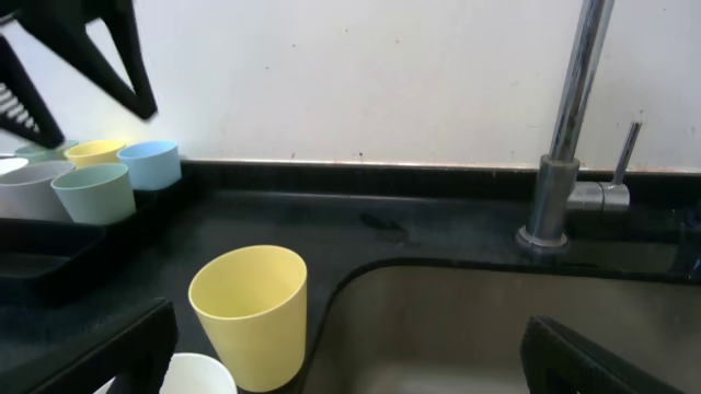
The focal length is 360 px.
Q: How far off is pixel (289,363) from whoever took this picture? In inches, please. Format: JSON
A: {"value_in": 9.9}
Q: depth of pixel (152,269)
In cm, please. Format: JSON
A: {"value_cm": 39.6}
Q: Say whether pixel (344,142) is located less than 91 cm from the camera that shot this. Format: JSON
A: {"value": true}
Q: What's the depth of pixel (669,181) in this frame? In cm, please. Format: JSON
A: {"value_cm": 43.7}
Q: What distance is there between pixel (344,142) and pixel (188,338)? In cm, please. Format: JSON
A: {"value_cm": 30.9}
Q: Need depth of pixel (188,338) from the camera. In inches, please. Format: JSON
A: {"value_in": 12.2}
